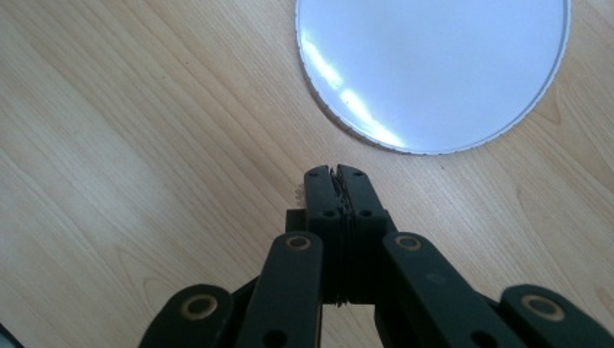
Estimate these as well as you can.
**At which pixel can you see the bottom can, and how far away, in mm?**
The camera can't see the bottom can from here.

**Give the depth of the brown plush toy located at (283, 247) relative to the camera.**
This image doesn't seem to have a brown plush toy in it.

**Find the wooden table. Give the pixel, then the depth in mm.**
(145, 145), 214 mm

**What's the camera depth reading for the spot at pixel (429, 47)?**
I'd say 199 mm.

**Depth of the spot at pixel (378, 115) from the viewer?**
The camera is 197 mm from the spot at pixel (378, 115).

